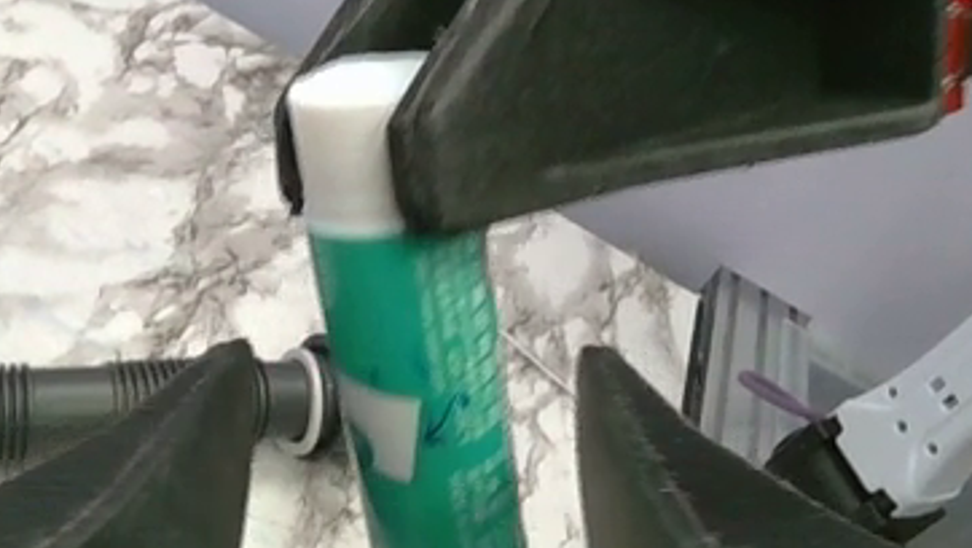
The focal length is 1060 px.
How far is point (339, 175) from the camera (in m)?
0.10
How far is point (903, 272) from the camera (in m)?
0.86
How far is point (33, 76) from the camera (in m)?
0.70
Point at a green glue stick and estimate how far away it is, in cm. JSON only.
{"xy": [409, 302], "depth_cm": 10.9}
